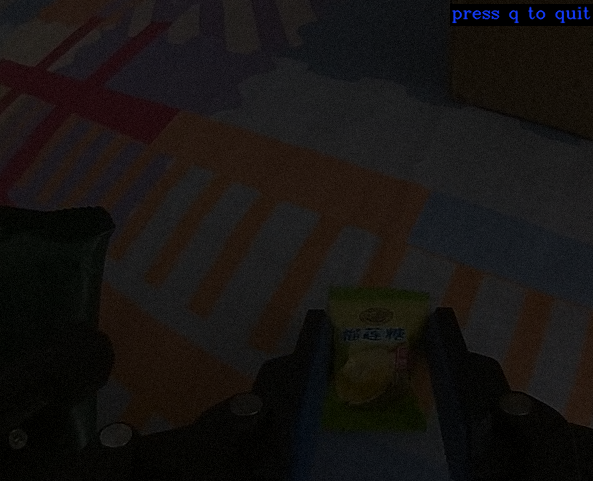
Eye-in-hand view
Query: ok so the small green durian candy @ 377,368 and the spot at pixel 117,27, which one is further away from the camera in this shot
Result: The spot at pixel 117,27
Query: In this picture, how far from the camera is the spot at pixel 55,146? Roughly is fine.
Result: 9 inches
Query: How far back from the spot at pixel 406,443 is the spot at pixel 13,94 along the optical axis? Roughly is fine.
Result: 6 inches
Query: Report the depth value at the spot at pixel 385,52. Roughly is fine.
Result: 8 inches
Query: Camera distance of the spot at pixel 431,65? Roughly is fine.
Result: 7 inches
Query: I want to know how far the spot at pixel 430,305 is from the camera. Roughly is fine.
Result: 5 inches
